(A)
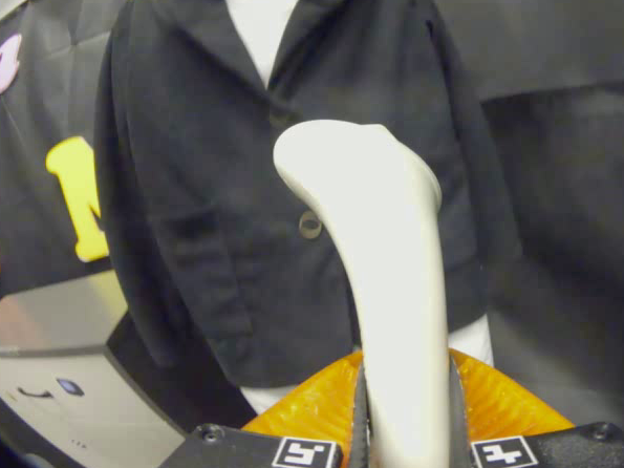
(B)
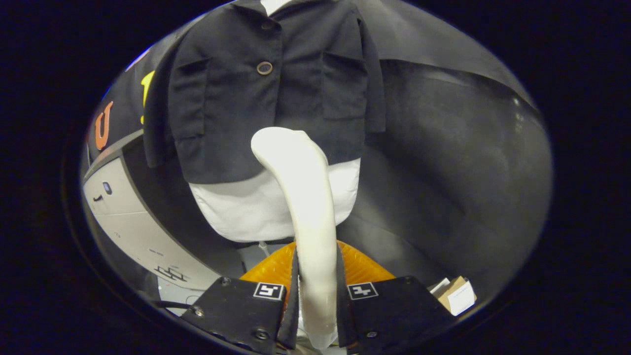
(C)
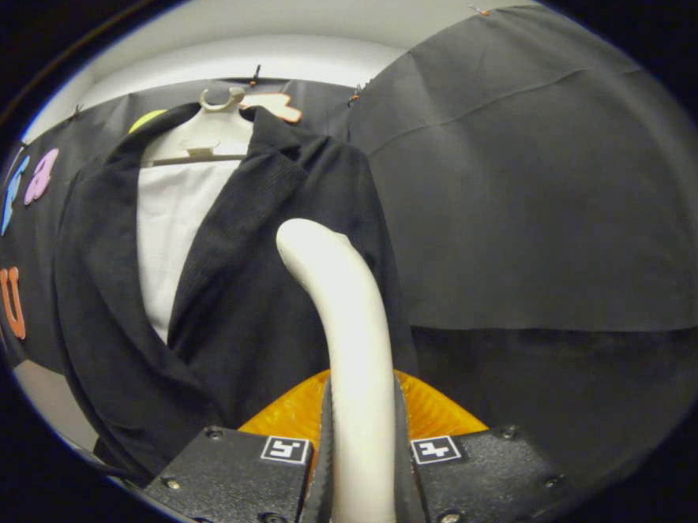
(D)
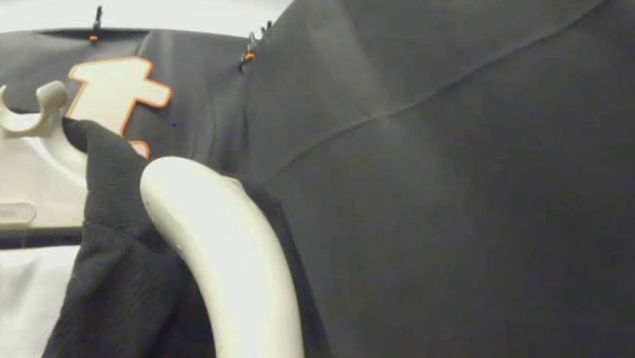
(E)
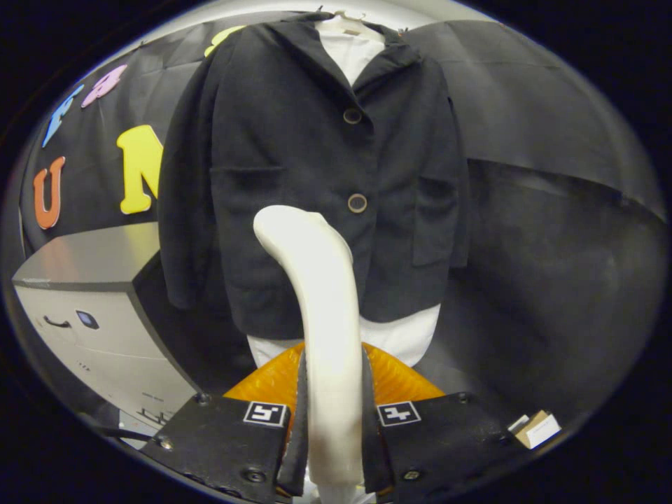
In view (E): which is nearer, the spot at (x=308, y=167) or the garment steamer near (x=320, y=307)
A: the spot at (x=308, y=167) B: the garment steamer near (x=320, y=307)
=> B: the garment steamer near (x=320, y=307)
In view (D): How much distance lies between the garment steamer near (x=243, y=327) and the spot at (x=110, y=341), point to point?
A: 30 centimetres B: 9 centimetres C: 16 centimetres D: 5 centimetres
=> B: 9 centimetres
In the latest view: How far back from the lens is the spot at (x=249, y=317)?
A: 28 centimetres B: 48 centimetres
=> A: 28 centimetres
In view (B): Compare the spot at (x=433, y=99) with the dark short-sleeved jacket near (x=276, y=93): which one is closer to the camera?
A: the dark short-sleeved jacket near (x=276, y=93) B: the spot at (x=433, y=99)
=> A: the dark short-sleeved jacket near (x=276, y=93)
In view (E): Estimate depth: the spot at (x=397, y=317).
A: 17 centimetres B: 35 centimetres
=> B: 35 centimetres
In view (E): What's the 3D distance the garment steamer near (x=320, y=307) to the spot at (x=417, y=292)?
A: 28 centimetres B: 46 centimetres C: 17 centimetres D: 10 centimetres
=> A: 28 centimetres
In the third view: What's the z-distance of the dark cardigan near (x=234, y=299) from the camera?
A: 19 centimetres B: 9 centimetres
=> A: 19 centimetres
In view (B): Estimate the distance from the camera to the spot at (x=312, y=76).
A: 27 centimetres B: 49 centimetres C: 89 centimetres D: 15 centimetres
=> D: 15 centimetres
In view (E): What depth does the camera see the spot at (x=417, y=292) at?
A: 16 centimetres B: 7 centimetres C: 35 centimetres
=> C: 35 centimetres
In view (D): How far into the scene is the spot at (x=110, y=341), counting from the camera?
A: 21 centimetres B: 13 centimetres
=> B: 13 centimetres
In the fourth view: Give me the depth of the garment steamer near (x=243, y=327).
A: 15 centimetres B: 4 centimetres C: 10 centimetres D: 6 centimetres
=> C: 10 centimetres
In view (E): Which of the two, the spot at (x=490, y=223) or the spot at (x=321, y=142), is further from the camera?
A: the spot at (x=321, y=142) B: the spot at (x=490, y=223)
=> B: the spot at (x=490, y=223)
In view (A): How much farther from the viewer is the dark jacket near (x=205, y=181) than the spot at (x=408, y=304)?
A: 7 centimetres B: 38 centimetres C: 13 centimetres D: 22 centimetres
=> D: 22 centimetres
